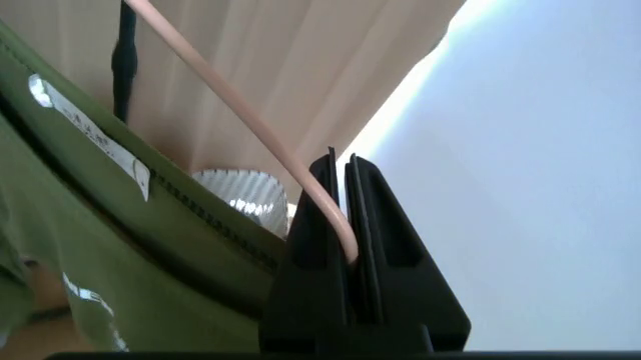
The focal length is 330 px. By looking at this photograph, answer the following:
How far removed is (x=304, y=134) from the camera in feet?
3.429
